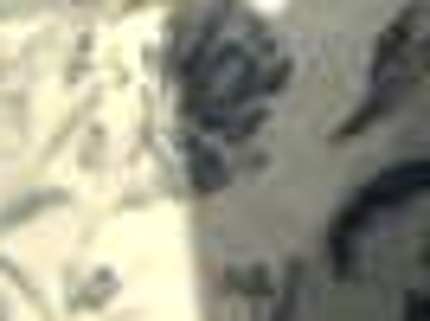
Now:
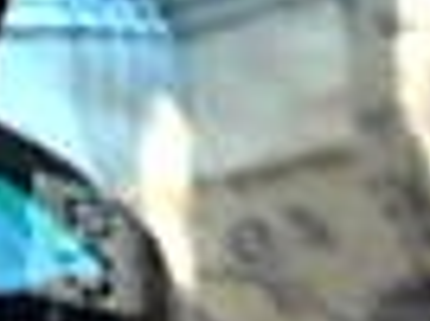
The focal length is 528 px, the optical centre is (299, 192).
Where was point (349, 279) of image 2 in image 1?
out of view
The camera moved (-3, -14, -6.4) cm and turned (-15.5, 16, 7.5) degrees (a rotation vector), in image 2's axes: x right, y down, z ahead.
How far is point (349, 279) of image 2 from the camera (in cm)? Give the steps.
Same point in image 1: out of view, so can't triangulate
Depth by eye ≈ 17.7 cm
